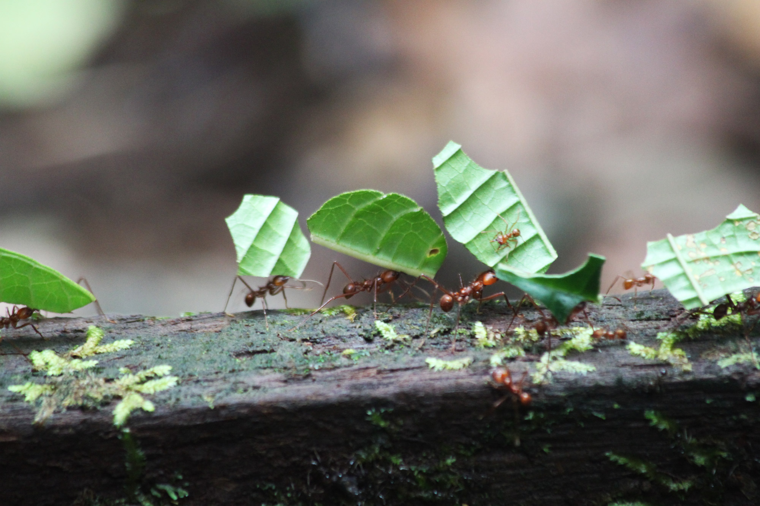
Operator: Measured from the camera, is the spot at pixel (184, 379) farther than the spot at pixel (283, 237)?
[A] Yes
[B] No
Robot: B
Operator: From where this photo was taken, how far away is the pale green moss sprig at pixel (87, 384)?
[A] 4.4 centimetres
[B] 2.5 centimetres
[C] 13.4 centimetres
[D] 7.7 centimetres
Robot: D
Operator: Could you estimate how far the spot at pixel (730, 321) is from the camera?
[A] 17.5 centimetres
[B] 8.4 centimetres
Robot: B
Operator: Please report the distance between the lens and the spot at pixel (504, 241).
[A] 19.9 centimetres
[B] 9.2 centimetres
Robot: B
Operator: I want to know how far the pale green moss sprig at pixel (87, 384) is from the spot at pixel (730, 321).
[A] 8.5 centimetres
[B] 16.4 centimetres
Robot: A
